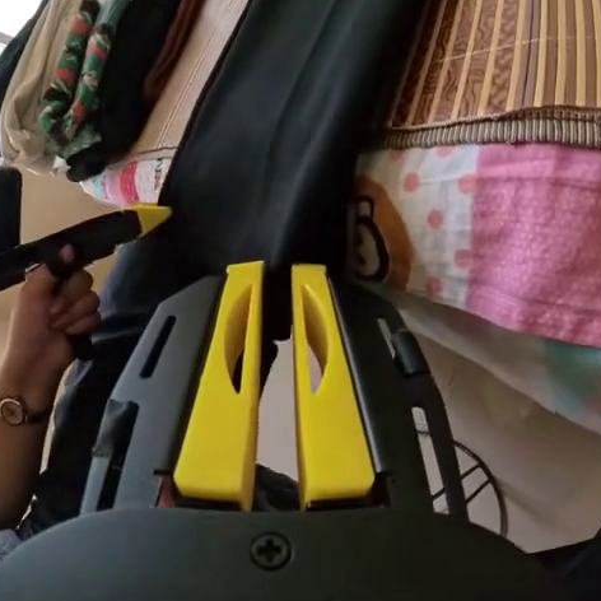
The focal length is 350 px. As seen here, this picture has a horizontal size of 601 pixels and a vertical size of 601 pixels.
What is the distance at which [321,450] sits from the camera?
0.220 ft

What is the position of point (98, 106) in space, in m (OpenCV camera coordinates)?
(-0.361, -0.347, 0.513)

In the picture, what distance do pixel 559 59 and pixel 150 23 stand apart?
734 mm

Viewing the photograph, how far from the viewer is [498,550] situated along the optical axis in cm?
4.6

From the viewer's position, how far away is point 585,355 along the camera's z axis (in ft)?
0.421

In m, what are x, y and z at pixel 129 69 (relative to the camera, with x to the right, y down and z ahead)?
(-0.311, -0.424, 0.518)

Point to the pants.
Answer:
[346,9]

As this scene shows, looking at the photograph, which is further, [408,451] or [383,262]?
[383,262]

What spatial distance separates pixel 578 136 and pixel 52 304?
0.356m

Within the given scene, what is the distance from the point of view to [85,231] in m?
0.249

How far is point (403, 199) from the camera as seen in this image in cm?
17.3

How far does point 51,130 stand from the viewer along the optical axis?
1.581 feet

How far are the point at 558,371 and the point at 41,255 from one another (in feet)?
1.143

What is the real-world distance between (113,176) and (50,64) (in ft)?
0.899

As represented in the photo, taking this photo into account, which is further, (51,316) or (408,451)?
(51,316)

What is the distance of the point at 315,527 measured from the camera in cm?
5.0

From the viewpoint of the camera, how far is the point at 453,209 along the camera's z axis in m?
0.152

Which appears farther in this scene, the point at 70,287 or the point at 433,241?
the point at 70,287
